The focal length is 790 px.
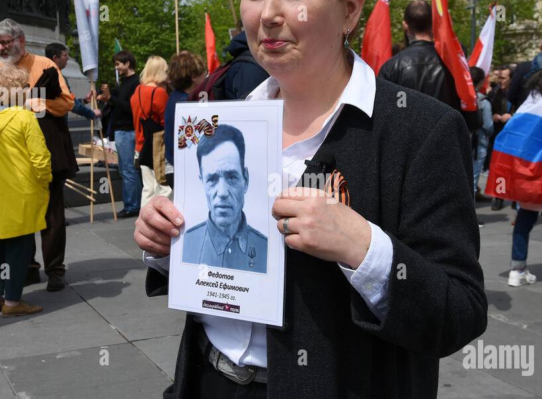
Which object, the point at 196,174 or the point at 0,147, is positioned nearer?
the point at 196,174

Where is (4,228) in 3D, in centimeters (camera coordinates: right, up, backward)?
(-210, -23, -636)

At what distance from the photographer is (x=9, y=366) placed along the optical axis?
5.30 meters

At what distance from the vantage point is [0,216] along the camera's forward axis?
6353 millimetres

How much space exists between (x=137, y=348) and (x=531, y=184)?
3.87m

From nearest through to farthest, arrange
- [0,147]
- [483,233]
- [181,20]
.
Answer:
1. [0,147]
2. [483,233]
3. [181,20]

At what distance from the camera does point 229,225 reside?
5.28 ft

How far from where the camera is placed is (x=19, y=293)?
21.6 ft

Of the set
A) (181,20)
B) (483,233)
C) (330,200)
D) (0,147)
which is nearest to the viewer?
(330,200)

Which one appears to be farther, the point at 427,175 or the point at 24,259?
the point at 24,259

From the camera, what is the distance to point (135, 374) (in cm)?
507

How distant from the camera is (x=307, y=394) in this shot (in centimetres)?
155

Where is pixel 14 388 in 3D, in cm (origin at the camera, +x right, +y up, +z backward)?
(-156, -115, -487)

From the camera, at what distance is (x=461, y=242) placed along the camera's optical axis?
154 cm

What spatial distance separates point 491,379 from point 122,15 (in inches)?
1660

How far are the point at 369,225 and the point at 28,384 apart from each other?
13.1 ft

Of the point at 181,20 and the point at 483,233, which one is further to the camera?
the point at 181,20

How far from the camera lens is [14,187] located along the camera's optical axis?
645 centimetres

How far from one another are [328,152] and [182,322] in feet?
15.7

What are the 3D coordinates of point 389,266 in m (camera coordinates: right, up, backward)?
(0.22, -0.12, -1.44)

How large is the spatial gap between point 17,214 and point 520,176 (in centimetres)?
442

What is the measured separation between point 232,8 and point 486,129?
25.1ft

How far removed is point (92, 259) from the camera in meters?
8.79
